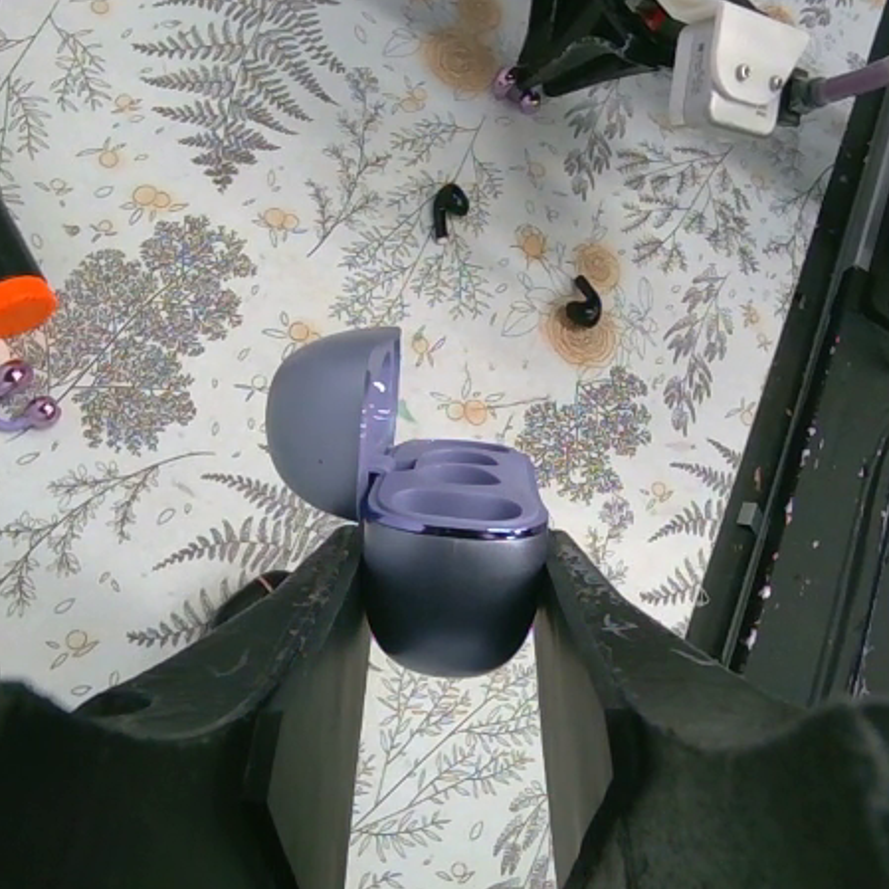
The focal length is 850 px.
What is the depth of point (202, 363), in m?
0.380
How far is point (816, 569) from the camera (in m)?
0.444
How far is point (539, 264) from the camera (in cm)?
45.1
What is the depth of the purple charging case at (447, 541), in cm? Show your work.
Actual span ≈ 5.3 cm
Endpoints: (327, 336), (513, 652)
Span in pixels = √((513 − 327)² + (652 − 336)²) = 367 px
Distance from the camera = focal length × actual span / span in pixels = 850 × 5.3 / 367 = 12.3 cm
